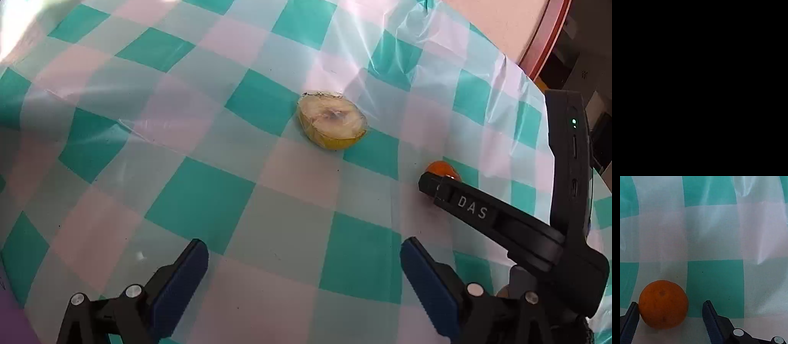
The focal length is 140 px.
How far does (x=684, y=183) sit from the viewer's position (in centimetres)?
13.6

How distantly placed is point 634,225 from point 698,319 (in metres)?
0.127

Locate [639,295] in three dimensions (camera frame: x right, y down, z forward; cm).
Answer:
(-6.6, 3.7, 13.3)

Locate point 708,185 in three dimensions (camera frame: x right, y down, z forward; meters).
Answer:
(0.008, -0.078, 0.137)

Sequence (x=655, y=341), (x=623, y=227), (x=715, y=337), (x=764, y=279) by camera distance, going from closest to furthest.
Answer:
(x=715, y=337) < (x=655, y=341) < (x=764, y=279) < (x=623, y=227)

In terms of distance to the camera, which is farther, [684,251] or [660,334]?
[684,251]

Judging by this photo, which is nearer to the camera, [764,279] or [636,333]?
[636,333]

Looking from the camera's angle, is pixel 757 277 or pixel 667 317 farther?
pixel 757 277

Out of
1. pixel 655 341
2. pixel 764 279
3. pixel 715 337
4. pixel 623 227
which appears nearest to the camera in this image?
pixel 715 337

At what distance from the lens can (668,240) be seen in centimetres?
15.1

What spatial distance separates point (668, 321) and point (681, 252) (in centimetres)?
7.5

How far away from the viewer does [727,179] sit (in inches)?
5.29

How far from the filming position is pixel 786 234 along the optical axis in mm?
132

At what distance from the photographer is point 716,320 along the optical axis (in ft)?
0.298

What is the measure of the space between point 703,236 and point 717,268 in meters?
0.035

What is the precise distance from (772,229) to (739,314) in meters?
0.090

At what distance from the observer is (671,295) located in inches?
4.08

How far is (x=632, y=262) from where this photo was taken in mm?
154

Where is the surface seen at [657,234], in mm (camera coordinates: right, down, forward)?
(-50, -29, 151)

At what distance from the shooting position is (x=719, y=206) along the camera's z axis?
142 millimetres

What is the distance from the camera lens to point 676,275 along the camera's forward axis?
14.5 centimetres

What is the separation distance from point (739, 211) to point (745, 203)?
0.012 meters
